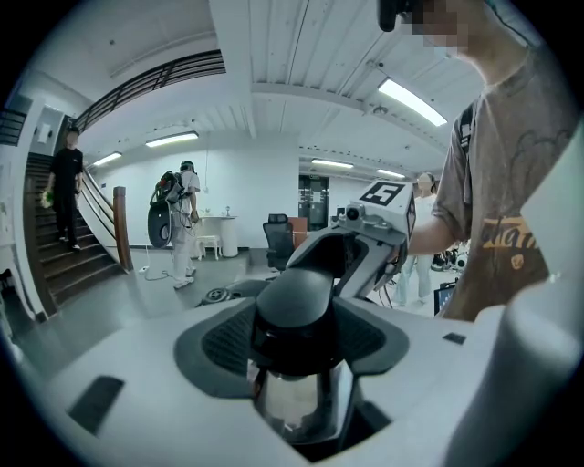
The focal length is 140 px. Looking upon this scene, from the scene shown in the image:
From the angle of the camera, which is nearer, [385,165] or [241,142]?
[241,142]

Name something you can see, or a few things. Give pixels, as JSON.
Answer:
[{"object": "black handle", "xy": [294, 306]}]

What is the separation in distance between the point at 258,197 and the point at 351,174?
362.9 cm

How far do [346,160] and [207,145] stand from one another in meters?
3.589

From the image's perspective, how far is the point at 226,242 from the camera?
2278 mm

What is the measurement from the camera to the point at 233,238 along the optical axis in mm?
2335

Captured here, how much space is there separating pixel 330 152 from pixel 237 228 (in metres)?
3.173

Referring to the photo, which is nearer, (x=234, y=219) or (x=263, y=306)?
(x=263, y=306)

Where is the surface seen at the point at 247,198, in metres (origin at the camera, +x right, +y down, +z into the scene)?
(-0.893, -0.688, 2.648)

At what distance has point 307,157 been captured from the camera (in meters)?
3.468

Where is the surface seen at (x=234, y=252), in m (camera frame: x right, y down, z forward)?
(-1.055, 0.361, 2.372)

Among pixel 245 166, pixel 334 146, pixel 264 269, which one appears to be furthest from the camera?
pixel 334 146

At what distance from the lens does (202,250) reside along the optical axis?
7.346 feet

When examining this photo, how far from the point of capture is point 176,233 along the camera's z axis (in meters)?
1.310

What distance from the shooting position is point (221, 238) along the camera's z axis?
2.297 m

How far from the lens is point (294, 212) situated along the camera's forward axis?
2870mm

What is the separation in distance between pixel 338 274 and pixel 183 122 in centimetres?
333.2

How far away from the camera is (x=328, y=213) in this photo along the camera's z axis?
4793 mm
